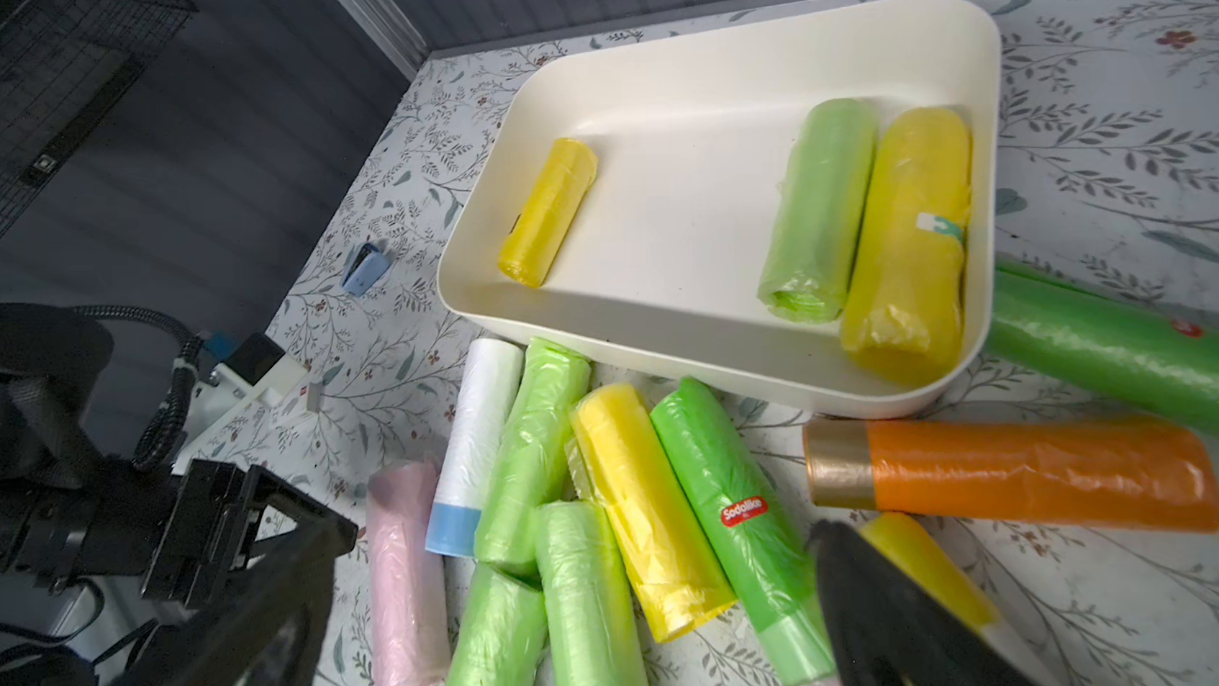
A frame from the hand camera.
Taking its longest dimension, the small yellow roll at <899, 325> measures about 162 mm.
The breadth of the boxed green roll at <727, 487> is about 42 mm.
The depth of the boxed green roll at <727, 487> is 267 mm.
